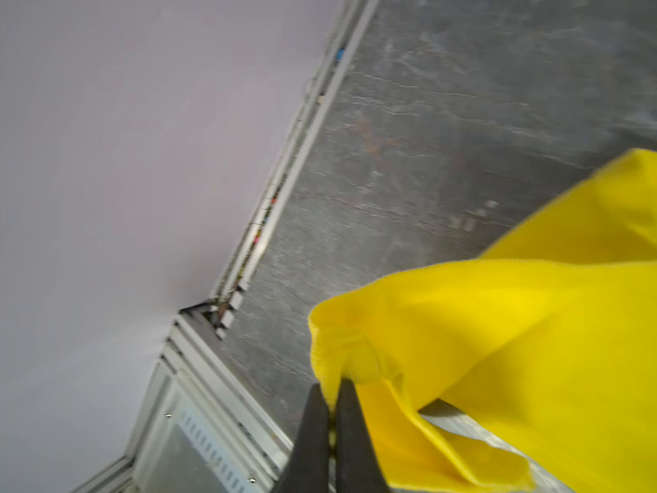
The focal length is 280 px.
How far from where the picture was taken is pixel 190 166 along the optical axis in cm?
27.0

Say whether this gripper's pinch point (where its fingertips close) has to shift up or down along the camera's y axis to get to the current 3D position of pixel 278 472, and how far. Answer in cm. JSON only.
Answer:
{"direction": "down", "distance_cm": 20.0}

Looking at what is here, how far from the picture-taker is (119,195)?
232 millimetres

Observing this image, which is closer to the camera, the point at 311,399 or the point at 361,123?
the point at 311,399

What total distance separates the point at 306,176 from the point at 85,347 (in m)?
0.29

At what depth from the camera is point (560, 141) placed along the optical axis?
0.650 feet

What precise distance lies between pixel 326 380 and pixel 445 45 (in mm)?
255

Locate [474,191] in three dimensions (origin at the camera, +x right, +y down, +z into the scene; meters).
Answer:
(0.117, -0.041, 0.223)

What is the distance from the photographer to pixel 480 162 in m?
0.22

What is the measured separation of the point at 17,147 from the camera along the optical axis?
0.17 meters

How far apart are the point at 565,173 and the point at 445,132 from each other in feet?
0.29

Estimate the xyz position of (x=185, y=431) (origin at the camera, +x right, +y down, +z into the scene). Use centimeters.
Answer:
(-20.2, 24.4, 39.0)

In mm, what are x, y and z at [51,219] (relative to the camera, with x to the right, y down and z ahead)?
(-208, -19, 205)

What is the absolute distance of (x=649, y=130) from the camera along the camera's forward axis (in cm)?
17.9

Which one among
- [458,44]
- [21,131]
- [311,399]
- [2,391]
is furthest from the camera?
[2,391]

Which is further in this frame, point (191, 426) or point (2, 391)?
point (191, 426)

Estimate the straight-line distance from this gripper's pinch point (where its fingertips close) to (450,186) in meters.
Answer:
0.20

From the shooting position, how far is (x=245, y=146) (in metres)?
0.31

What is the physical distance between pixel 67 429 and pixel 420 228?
0.47 meters

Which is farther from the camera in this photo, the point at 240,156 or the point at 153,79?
the point at 240,156

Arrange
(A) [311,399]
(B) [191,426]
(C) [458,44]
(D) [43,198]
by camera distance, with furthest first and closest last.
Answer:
(B) [191,426] > (C) [458,44] > (D) [43,198] > (A) [311,399]

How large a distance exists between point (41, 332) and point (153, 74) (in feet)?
0.77

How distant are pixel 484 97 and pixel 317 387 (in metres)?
0.23

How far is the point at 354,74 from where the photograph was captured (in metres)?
0.26

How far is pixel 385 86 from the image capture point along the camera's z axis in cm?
24.7

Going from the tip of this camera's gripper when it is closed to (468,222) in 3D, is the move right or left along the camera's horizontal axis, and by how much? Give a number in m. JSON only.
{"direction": "right", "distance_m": 0.116}

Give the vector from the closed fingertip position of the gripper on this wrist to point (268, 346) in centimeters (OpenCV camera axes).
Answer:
(-6.8, 6.0, 22.9)
